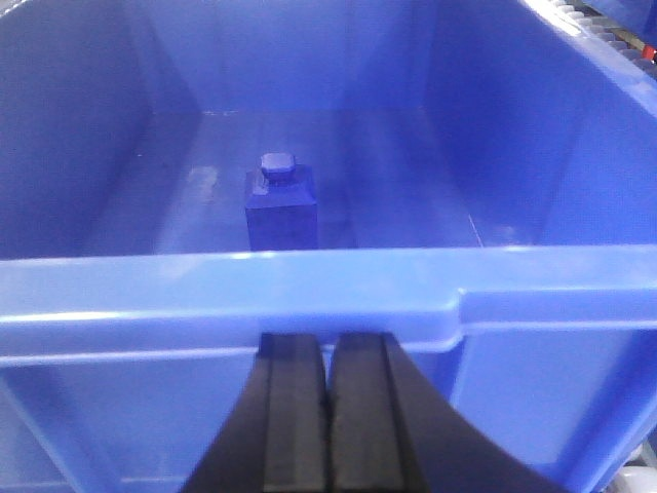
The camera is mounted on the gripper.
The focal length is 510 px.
[request] Camera distance of the blue bin at [308, 298], in millimeters? Just the number.
[reply] 119
[request] Quick one: depth of pixel [267, 467], in millimeters? Just the number.
[reply] 72
[request] does pixel [427, 462] exceed 100 mm in distance from the camera
[reply] No.
[request] Which would the camera see as farther away: pixel [522, 391] or pixel [406, 90]?
[reply] pixel [406, 90]
[request] Along the viewing direction, how far away is pixel [122, 128], in millimeters? Just the number.
[reply] 487
[request] What's the z-distance of pixel [125, 236] from the camera, in millimeters? Just the number.
[reply] 405
[request] For the log: distance between the blue bin at [308, 298] and pixel [406, 90], in millimeters? Just the number.
[reply] 500
[request] distance camera pixel [46, 439]
(in millimeters) Just the number.
[reply] 150
